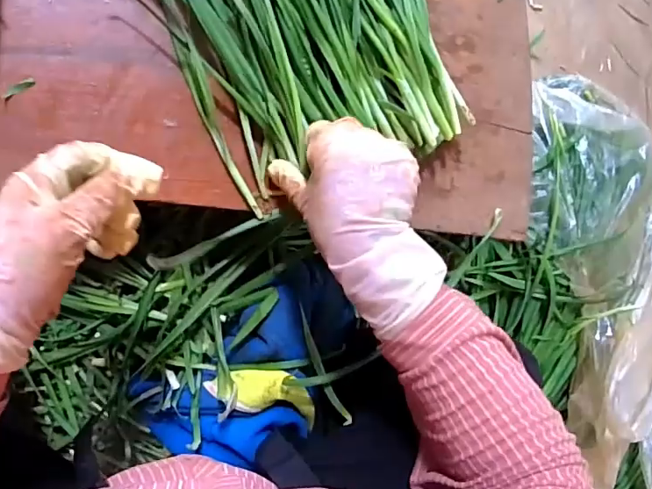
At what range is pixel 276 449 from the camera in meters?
0.455

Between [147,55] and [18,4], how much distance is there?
0.398ft

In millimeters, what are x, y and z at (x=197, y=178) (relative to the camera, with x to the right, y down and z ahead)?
(-101, -53, 416)

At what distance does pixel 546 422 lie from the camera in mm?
321

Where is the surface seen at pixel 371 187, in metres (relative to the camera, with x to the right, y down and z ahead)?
(0.030, -0.037, 0.351)

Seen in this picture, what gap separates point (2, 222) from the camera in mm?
234

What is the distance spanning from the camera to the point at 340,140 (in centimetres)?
36.2

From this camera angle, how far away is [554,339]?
730mm

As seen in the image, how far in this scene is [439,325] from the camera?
340 mm

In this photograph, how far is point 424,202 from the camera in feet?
1.605

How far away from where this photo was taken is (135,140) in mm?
398

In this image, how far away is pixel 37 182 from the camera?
25.5 centimetres

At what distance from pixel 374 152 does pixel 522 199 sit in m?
0.241

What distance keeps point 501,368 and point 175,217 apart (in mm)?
337

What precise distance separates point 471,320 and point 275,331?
201 mm

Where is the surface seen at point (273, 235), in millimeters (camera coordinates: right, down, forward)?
(-51, -9, 519)
